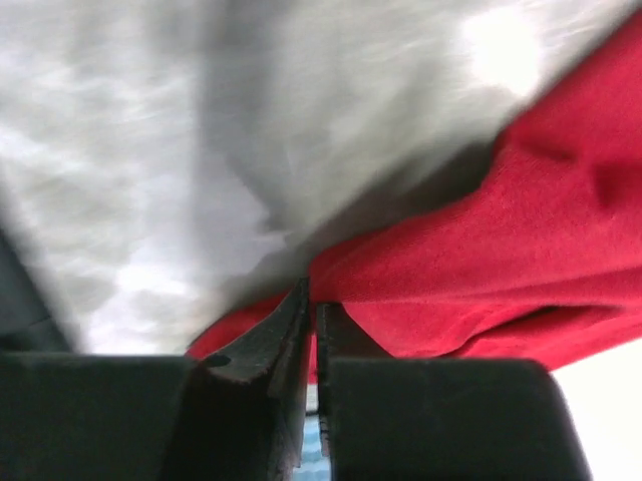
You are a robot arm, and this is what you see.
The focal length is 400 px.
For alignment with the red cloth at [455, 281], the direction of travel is right.
